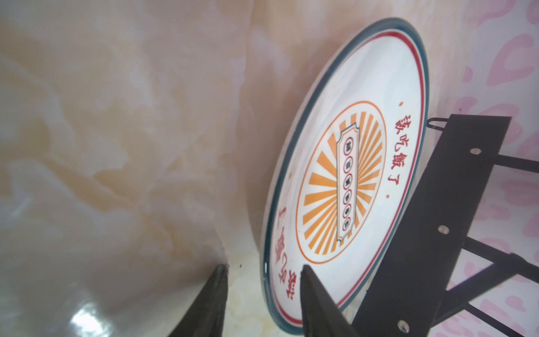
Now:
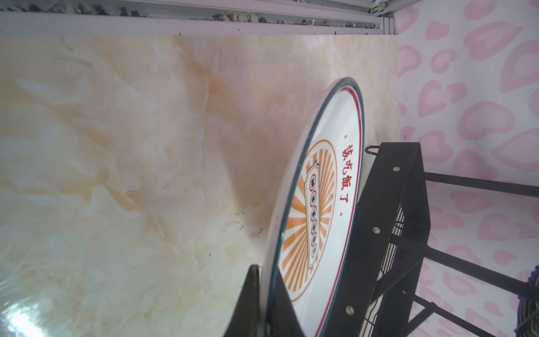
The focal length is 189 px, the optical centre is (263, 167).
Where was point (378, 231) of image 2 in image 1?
[446, 231]
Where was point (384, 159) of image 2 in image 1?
[454, 137]
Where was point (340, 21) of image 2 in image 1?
out of view
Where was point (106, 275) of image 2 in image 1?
[70, 321]
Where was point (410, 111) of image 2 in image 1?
[476, 77]
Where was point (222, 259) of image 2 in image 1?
[256, 269]
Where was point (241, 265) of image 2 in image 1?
hidden
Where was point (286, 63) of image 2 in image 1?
out of view
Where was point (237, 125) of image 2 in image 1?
[296, 63]
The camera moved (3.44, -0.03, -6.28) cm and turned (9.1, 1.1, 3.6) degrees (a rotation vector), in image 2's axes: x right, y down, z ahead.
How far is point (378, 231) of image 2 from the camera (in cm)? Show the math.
Same point in image 1: (446, 231)
Lens distortion: small
With the camera's turn undone = (446, 231) rotated by (-9.1, -1.1, -3.6) degrees = (455, 253)
Parallax in x = 455 − 378 = 77 px
Pixels from centre = 455 − 263 = 192 px
Depth = (focal length × move right − pixels from centre × move ahead) ÷ parallax = (189 × 3.44 − 192 × (-6.28)) ÷ 77 = (650.16 − (-1205.76)) ÷ 77 = 1855.92 ÷ 77 = 24.1 cm
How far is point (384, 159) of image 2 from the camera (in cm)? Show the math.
Same point in image 1: (454, 137)
Lens distortion: small
With the camera's turn undone = (454, 137) rotated by (-9.1, -1.1, -3.6) degrees = (442, 156)
Parallax in x = 442 − 384 = 58 px
Pixels from centre = 442 − 263 = 179 px
Depth = (focal length × move right − pixels from centre × move ahead) ÷ parallax = (189 × 3.44 − 179 × (-6.28)) ÷ 58 = (650.16 − (-1124.12)) ÷ 58 = 1774.28 ÷ 58 = 30.6 cm
